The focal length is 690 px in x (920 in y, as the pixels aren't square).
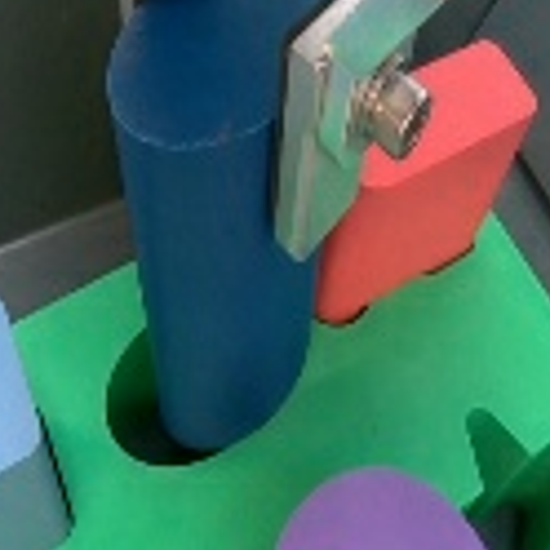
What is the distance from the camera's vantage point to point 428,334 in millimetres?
228

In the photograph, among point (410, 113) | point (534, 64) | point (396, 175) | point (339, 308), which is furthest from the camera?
point (534, 64)

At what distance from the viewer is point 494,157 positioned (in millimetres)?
207

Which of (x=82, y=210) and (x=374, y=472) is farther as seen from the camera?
(x=82, y=210)

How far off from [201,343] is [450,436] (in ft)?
0.282

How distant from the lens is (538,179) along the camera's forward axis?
12.65 inches

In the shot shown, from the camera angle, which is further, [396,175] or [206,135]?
[396,175]

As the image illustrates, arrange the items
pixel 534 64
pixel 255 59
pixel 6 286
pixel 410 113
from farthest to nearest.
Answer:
pixel 534 64
pixel 6 286
pixel 255 59
pixel 410 113

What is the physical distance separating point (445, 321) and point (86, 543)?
12.4cm

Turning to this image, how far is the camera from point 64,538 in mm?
183

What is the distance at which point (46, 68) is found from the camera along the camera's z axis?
25.3cm

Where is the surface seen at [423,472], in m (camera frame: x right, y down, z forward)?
(0.043, 0.043, 0.208)

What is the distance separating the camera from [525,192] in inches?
12.71

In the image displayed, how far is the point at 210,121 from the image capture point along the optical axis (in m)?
0.127

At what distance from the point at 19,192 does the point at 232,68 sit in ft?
0.550

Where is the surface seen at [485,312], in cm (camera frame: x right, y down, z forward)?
(6.8, 0.9, 23.4)

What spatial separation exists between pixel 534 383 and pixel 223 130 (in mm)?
141

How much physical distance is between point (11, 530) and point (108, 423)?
0.048m

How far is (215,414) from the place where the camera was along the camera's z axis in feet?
0.626

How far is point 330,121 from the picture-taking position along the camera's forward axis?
115 mm

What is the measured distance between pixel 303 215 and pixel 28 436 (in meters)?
0.069

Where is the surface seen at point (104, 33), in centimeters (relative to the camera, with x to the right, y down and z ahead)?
(-6.5, -6.9, 25.7)
